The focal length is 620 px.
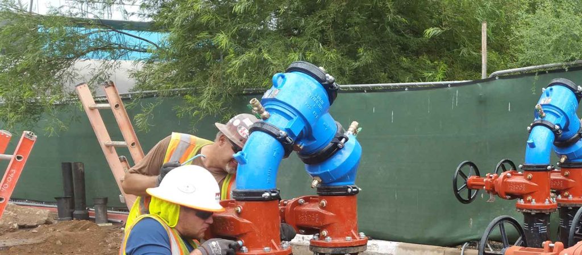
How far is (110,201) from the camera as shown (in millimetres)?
9133

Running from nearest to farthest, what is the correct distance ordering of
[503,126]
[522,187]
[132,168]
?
[132,168] → [522,187] → [503,126]

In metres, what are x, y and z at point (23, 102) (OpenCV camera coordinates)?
(-3.79, -0.35, 8.74)

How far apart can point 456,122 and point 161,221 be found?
175 inches

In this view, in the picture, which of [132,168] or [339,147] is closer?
[339,147]

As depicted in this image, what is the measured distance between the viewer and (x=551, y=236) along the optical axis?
6219 millimetres

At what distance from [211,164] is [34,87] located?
6.16 metres

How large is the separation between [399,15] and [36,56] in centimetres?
497

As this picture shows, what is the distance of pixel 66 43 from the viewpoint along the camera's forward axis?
28.9 feet

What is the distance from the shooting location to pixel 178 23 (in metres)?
7.47

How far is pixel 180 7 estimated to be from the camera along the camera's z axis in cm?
761

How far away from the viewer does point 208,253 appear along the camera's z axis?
2.47m

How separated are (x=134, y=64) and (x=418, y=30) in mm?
4162

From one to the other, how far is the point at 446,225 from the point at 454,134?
0.95 metres

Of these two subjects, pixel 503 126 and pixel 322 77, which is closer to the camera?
pixel 322 77

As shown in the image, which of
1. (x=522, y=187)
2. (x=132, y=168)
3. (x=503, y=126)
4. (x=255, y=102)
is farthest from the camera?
(x=503, y=126)

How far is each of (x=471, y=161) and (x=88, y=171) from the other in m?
5.77

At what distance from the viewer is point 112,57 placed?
927 centimetres

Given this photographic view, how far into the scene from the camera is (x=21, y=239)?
320 inches

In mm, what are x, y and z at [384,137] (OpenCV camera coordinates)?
(1014, 108, 6688)

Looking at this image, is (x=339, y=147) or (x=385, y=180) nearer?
(x=339, y=147)

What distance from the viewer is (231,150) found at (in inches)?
139

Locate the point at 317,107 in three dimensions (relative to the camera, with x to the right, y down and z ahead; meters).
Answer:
(0.12, -0.09, 2.83)
